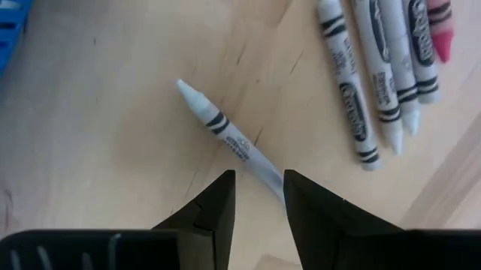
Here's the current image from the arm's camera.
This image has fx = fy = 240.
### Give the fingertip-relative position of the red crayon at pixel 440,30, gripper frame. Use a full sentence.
For the tool tip to get to the red crayon at pixel 440,30, move it 2.8 inches to the right, 2.4 inches up and 0.5 inches forward.

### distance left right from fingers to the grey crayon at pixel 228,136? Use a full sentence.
The side offset from the fingertips to the grey crayon at pixel 228,136 works out to 0.6 inches to the left.

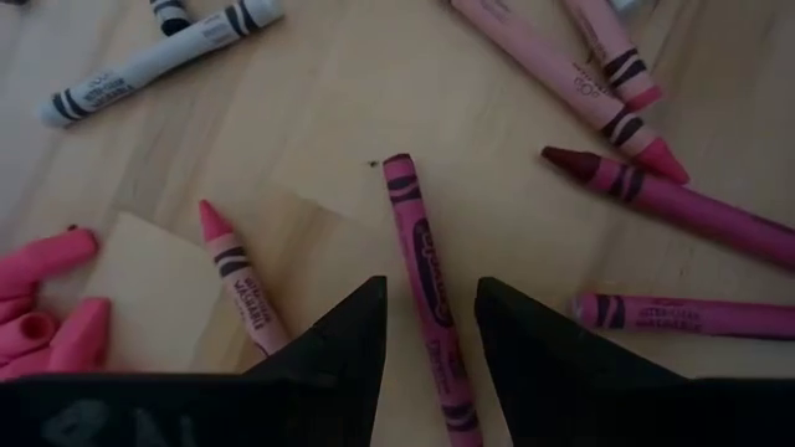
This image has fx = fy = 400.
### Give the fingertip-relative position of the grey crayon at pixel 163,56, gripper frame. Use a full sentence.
For the tool tip to get to the grey crayon at pixel 163,56, move it 3.1 inches to the left, 2.5 inches up and 1.2 inches forward.

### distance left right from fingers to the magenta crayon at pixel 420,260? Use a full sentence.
The side offset from the fingertips to the magenta crayon at pixel 420,260 works out to 0.2 inches to the left.

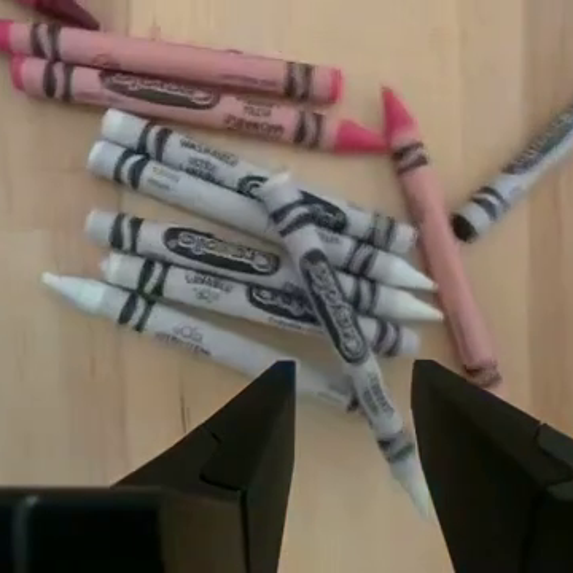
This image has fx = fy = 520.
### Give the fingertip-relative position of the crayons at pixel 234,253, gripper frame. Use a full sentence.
For the tool tip to get to the crayons at pixel 234,253, move it 1.2 inches to the left, 0.7 inches up and 1.1 inches forward.

